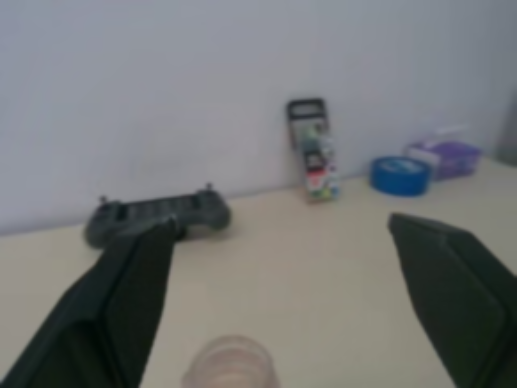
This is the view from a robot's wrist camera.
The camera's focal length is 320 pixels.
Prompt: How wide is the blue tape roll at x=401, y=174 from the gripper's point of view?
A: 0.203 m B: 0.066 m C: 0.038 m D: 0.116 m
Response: D

